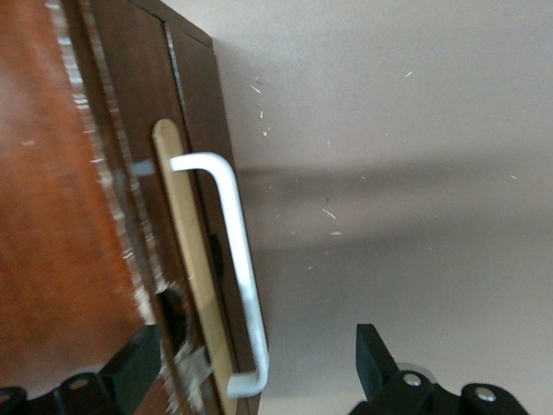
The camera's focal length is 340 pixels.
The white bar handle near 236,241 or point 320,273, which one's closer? The white bar handle near 236,241.
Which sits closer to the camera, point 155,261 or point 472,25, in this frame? Point 155,261.
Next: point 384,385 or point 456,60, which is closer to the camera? Point 384,385.
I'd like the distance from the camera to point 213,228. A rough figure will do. 23 centimetres.
